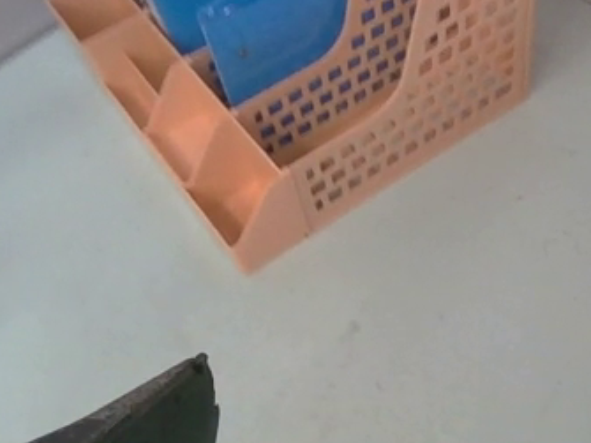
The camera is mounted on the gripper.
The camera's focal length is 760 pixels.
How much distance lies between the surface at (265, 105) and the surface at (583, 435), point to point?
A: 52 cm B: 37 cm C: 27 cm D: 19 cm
B
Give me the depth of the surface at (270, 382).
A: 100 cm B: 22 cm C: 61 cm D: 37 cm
C
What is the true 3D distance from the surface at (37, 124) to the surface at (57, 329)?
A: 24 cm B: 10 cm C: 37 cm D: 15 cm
A
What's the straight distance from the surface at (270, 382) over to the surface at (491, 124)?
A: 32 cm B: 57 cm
A
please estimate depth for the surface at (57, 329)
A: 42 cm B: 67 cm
B
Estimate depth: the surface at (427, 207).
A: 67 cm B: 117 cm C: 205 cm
A
